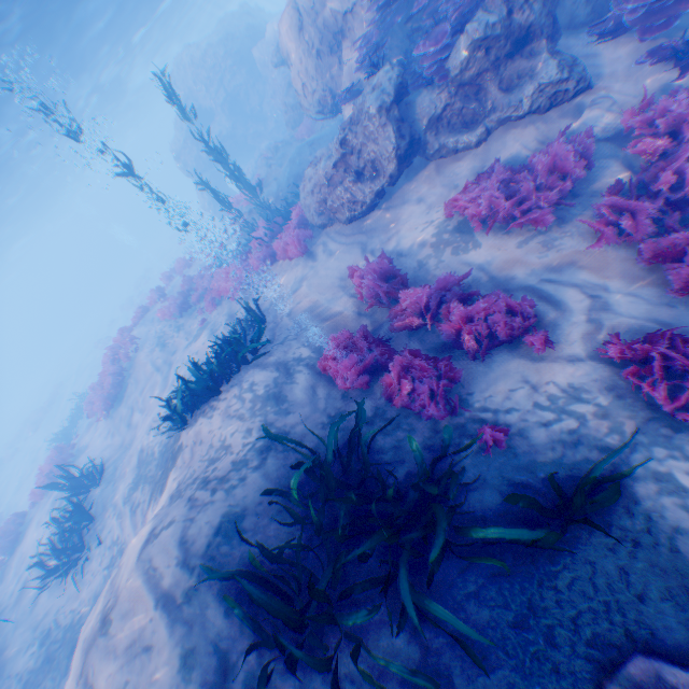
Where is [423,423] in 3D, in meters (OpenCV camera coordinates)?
(1.10, 1.10, 4.79)

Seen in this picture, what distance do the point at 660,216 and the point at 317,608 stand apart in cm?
685

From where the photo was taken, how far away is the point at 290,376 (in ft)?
21.9

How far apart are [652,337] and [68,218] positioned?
8738 cm

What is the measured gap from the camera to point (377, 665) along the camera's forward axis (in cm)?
308

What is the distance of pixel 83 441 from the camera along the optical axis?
15.9 m

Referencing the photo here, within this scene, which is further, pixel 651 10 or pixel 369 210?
pixel 369 210

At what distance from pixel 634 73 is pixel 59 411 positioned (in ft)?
132

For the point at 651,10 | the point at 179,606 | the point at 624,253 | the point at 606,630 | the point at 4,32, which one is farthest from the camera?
the point at 4,32

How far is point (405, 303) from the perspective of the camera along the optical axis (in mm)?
6328

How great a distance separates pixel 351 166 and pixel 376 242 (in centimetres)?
217

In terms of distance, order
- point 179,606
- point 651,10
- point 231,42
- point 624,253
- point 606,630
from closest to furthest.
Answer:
point 606,630 → point 179,606 → point 624,253 → point 651,10 → point 231,42

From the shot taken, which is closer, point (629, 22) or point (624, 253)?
point (624, 253)

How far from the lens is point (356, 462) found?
4.68 metres

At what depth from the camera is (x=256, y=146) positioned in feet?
91.8

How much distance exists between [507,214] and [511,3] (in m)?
4.12

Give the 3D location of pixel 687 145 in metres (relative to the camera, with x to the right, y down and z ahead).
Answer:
(5.00, -2.90, 5.02)

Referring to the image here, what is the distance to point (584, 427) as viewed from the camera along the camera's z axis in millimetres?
3781

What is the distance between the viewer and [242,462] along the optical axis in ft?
17.2

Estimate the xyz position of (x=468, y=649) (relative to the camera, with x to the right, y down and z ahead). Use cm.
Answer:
(102, 250, 283)

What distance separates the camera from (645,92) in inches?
230

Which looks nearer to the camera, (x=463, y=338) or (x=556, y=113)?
(x=463, y=338)

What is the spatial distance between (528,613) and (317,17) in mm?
15794
